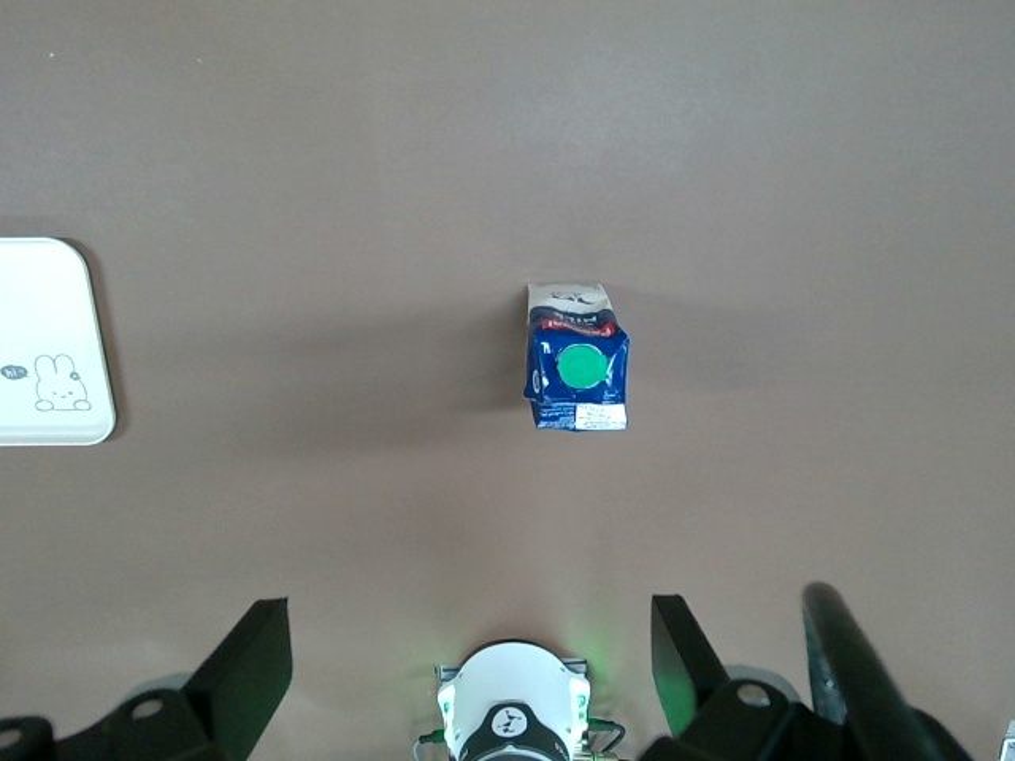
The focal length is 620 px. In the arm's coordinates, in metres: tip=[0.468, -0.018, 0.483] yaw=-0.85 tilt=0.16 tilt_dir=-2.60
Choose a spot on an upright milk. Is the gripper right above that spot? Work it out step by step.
Upright milk: pixel (578, 376)
Spot straight below the gripper: (508, 313)
Gap right in the image ≈ 0.053 m
Gap up in the image ≈ -0.012 m
Image right, in the arm's axes = (cos(yaw), sin(yaw)) = (cos(-0.85), sin(-0.85)) = (0.660, -0.751)
Image up, in the arm's axes = (-sin(yaw), cos(yaw)) = (0.751, 0.660)
Move = gap right * image right + gap up * image up = 0.053 * (0.660, -0.751) + (-0.012) * (0.751, 0.660) = (0.026, -0.048) m
Goal = tip + move = (0.468, -0.018) + (0.026, -0.048) = (0.494, -0.066) m
Distance to move = sqrt(0.026^2 + (-0.048)^2) = 0.055 m
Lined up (within 0.02 m)? 0.055 >= 0.02, so no
